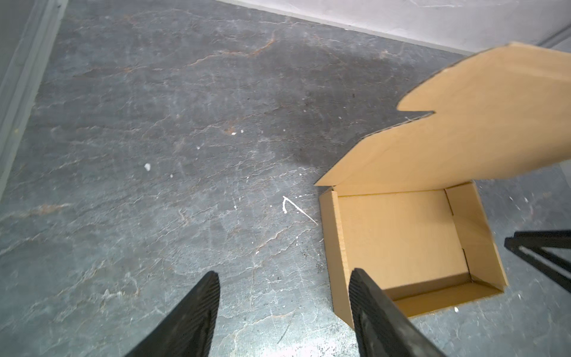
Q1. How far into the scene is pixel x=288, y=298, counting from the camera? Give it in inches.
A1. About 11.0 inches from the camera.

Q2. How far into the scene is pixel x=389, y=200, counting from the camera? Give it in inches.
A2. About 14.3 inches from the camera.

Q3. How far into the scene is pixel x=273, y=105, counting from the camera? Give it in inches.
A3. About 14.2 inches from the camera.

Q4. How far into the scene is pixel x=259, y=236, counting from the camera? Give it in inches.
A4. About 11.6 inches from the camera.

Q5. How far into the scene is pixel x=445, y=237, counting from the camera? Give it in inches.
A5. About 14.6 inches from the camera.

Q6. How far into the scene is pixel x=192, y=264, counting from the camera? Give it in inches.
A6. About 10.4 inches from the camera.

